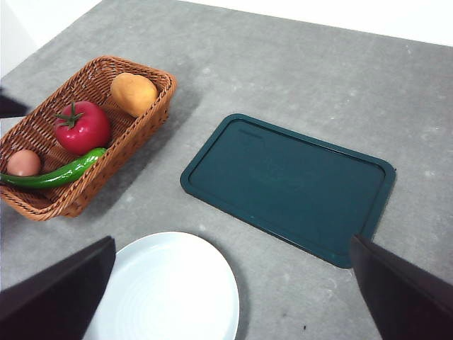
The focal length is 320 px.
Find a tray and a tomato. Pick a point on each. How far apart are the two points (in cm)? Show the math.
Tray: at (287, 184), depth ~ 44.3 cm
Tomato: at (82, 127), depth ~ 48.1 cm
Gap across the image ~ 31.2 cm
Depth gap = 48.1 - 44.3 = 3.8 cm
Total distance = sqrt(gap across the image**2 + depth gap**2) = sqrt(31.2**2 + 3.8**2) = 31.4 cm
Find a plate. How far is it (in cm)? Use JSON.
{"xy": [170, 290], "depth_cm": 38.1}
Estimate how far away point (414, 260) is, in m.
0.37
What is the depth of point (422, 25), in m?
0.56
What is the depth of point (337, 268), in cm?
37.3
